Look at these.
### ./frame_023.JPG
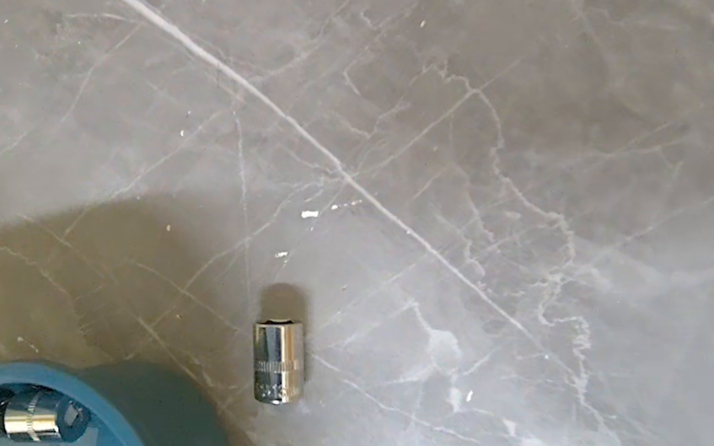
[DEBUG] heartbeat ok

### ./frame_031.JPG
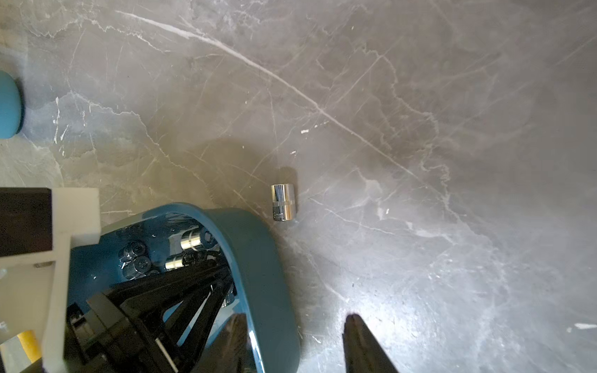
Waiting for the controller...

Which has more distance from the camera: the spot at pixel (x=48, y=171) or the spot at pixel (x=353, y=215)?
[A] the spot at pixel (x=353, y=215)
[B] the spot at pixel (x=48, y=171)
[B]
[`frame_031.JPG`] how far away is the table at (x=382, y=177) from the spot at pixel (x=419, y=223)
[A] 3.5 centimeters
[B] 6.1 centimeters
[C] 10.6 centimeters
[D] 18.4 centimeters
[A]
